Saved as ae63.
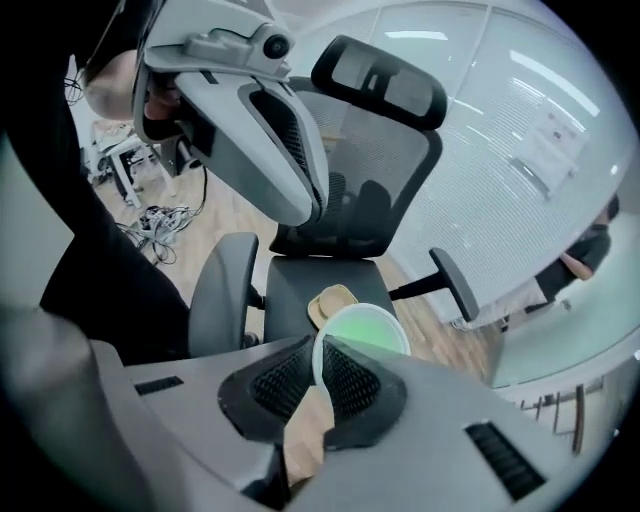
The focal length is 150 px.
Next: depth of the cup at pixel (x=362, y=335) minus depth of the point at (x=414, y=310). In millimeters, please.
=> -1030 mm
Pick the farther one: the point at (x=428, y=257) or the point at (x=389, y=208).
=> The point at (x=428, y=257)
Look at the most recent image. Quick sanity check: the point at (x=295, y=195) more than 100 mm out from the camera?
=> No
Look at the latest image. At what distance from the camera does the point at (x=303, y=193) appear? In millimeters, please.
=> 71 mm
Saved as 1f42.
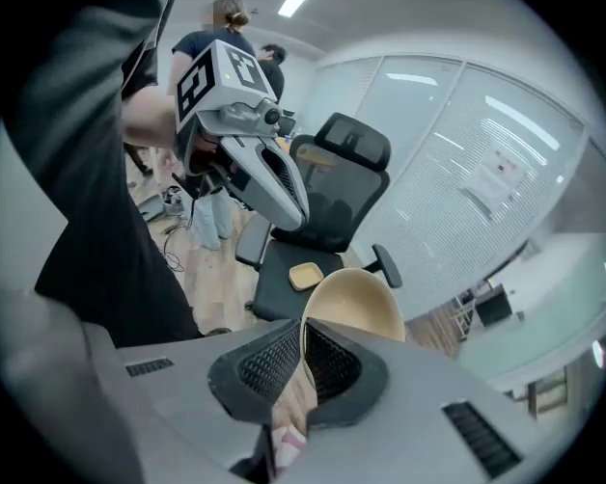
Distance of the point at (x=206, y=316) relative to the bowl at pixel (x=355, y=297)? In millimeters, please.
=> 1076 mm
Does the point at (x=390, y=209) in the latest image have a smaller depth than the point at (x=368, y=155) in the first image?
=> No
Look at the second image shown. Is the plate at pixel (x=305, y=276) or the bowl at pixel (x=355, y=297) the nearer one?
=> The bowl
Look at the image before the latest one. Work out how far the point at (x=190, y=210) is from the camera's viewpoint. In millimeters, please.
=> 1208 mm
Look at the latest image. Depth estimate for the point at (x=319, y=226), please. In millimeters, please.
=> 805 mm
